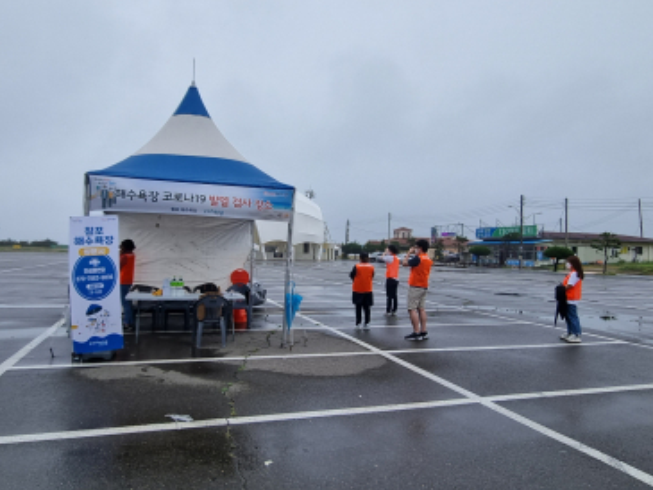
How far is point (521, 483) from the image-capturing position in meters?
3.84

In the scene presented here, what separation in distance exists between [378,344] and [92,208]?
5.55 metres

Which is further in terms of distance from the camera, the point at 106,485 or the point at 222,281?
the point at 222,281

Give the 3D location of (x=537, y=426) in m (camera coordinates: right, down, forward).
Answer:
(2.12, 1.84, 5.09)

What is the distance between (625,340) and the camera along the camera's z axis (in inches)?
400

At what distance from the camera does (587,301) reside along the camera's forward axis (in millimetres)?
18878

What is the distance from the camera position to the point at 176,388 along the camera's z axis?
233 inches

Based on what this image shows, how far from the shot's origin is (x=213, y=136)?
10.8m

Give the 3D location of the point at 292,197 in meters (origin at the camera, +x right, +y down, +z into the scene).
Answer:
(-0.65, -0.87, 8.83)

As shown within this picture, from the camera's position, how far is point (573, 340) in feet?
31.7

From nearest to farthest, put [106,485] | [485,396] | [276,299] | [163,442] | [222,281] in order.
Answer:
[106,485]
[163,442]
[485,396]
[222,281]
[276,299]

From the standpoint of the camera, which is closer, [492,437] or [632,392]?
[492,437]

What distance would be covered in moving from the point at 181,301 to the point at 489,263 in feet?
194

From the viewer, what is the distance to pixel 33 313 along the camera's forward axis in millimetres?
11307

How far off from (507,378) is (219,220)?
7260 millimetres

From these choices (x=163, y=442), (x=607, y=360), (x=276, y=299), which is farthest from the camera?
(x=276, y=299)

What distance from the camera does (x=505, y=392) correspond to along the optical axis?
6261 mm

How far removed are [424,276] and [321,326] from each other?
9.19 feet

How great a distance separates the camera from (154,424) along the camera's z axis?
4.76 meters

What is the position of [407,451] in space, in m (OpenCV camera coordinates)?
(0.69, 1.82, 4.36)

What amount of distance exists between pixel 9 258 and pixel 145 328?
42.8m

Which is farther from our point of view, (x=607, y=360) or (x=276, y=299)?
(x=276, y=299)

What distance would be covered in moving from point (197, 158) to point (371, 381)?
19.7 feet
